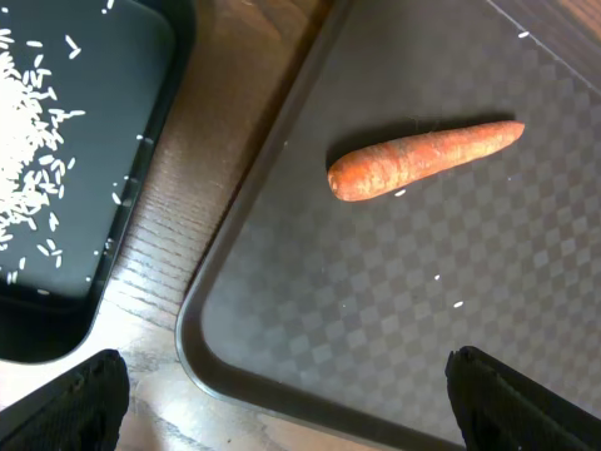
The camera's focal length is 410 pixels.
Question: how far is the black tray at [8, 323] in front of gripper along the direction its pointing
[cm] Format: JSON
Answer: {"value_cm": 9.3}

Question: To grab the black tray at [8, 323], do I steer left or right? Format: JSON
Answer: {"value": "left"}

